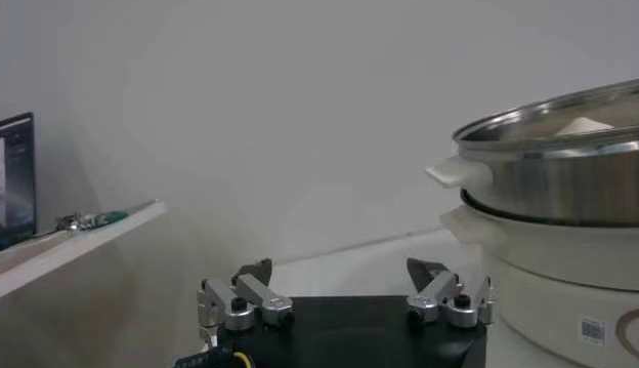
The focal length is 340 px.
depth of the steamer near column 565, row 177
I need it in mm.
257 millimeters, roughly.

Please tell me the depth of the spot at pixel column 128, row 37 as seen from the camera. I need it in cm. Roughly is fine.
About 72 centimeters from the camera.

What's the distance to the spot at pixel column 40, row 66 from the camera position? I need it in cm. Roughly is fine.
The camera is 76 centimeters from the spot at pixel column 40, row 66.

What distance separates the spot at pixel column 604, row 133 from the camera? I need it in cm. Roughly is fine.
The camera is 23 centimeters from the spot at pixel column 604, row 133.

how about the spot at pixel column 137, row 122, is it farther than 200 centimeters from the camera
No

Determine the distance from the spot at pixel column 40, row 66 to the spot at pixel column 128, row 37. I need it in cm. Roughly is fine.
23 centimeters or so.

